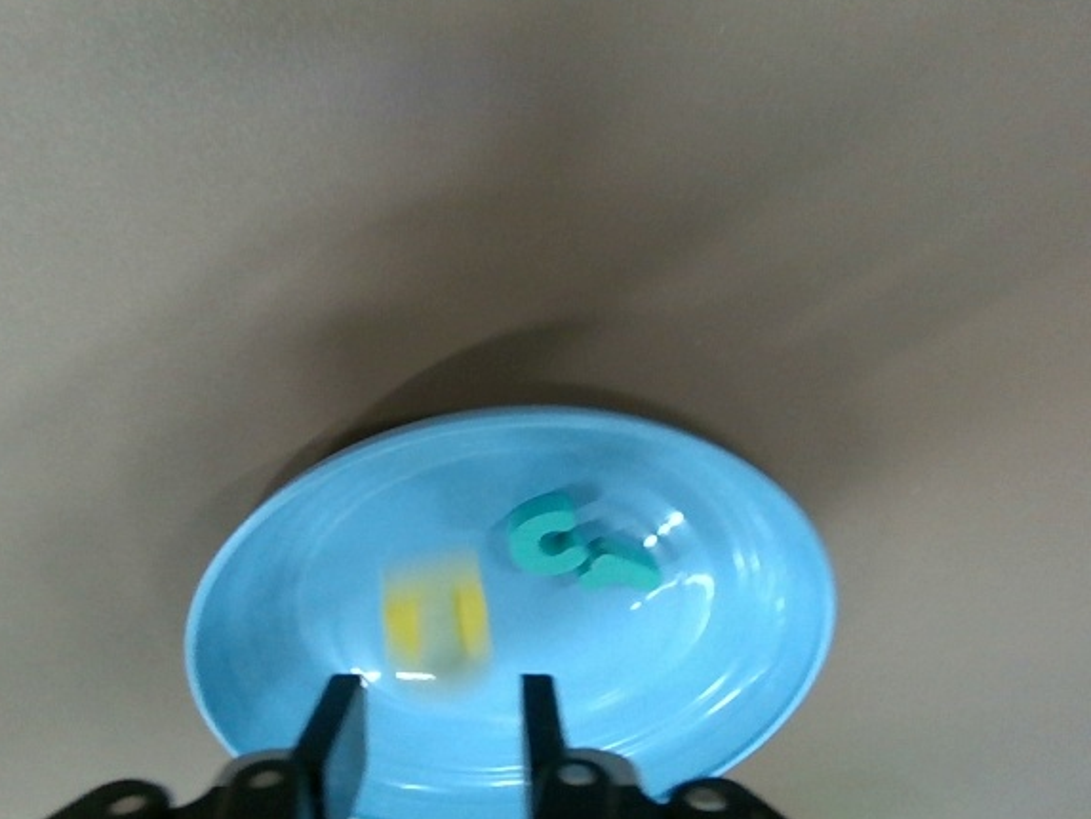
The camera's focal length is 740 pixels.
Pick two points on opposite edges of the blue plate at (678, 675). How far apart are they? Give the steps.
Physical size ≈ 19.0 cm
Opposite edges: (200, 708), (812, 527)
Apparent size = √((812 - 200)² + (708 - 527)²) = 638 px
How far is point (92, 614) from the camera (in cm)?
23.6
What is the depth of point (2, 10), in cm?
14.4
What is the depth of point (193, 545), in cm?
22.4
